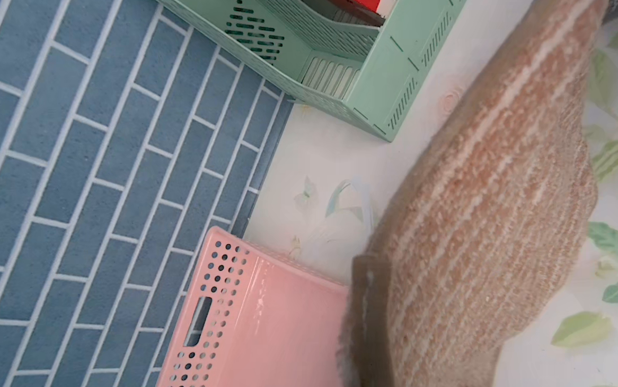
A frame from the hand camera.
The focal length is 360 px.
> depth of the spot at <42, 153>
a. 0.470 metres
b. 0.265 metres
c. 0.837 metres
a. 0.470 metres
> depth of the spot at <230, 54>
a. 1.019 metres
b. 0.302 metres
c. 0.554 metres
c. 0.554 metres
> dist the spot at <42, 153> to the spot at <261, 275>?
a. 0.284 metres
b. 0.161 metres
a. 0.284 metres
> How far back from the lens is the spot at <112, 103>?
a. 0.872 metres
b. 0.496 metres
b. 0.496 metres
> Quick check: how far is the spot at <112, 103> from the spot at <259, 18>?
a. 0.215 metres
b. 0.070 metres
c. 0.123 metres
a. 0.215 metres
> Estimate how far from the lens the spot at <17, 352> is.
a. 0.499 metres
b. 0.195 metres
c. 0.312 metres
a. 0.499 metres
